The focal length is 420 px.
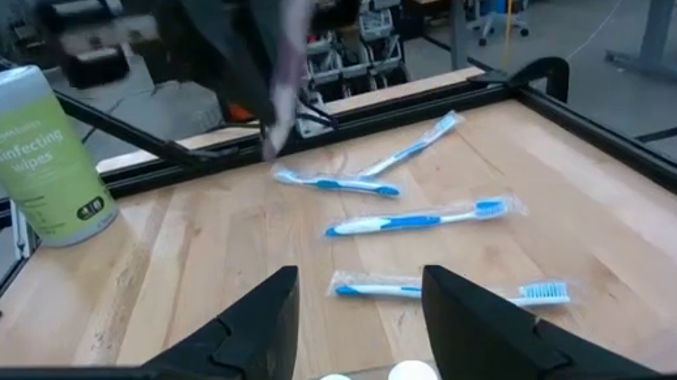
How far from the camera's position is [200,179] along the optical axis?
24.55 inches

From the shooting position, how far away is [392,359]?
0.307 m

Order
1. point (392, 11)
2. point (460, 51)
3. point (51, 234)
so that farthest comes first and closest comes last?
point (460, 51), point (392, 11), point (51, 234)

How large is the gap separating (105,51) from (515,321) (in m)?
0.236

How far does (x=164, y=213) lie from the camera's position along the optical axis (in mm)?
557

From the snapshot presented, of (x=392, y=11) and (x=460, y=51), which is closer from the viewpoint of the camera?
(x=392, y=11)

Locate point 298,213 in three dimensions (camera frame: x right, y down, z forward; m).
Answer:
(-0.048, 0.028, 0.496)

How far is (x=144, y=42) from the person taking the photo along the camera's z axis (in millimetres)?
227

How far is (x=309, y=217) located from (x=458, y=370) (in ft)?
1.336

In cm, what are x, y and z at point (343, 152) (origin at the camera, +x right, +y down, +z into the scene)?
(0.6, -5.4, 61.0)

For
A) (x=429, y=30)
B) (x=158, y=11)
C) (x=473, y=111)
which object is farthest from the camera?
(x=429, y=30)

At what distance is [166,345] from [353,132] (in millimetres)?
401

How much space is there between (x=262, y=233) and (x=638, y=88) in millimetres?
2715

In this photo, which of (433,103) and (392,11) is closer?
(433,103)

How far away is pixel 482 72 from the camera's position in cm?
77.0

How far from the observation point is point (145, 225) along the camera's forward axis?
0.542 meters

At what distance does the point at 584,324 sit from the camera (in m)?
0.306

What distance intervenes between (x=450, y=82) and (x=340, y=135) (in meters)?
0.251

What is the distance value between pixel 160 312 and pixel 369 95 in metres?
0.547

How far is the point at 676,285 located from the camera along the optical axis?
12.58 inches

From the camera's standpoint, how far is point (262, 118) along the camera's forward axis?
217 millimetres

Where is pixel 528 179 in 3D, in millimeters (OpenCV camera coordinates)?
(207, -11, 469)
